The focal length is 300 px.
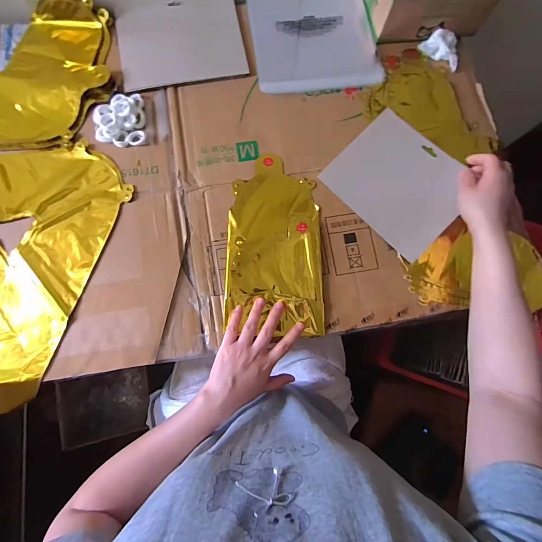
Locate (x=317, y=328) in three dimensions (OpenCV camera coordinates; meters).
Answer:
(0.066, 0.083, 0.437)

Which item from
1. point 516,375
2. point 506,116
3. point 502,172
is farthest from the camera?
point 506,116

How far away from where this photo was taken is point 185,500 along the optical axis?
255mm

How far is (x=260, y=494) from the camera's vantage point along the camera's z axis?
0.260 meters

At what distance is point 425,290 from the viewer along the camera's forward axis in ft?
1.517

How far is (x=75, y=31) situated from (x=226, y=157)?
1.180ft

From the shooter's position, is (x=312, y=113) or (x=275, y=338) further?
(x=312, y=113)

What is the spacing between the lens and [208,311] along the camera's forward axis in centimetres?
43.7

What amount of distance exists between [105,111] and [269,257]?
0.337 meters

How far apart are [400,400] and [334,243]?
0.538 meters

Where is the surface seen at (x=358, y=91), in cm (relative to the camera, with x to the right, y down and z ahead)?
(14.6, -29.9, 50.7)

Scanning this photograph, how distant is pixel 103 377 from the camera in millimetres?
918

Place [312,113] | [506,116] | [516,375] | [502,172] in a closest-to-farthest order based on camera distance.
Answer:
1. [516,375]
2. [502,172]
3. [312,113]
4. [506,116]

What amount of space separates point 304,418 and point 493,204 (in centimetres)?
36.9

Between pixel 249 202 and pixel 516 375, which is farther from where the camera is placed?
pixel 249 202

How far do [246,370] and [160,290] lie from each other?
0.544ft

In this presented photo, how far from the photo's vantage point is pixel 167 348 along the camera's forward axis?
1.393ft

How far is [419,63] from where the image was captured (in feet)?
1.699

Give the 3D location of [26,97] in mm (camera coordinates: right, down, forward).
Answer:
(-381, -270, 474)

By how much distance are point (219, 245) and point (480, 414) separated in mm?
389

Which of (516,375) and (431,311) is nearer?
(516,375)

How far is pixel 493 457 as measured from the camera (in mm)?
309

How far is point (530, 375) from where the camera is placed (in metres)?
0.337
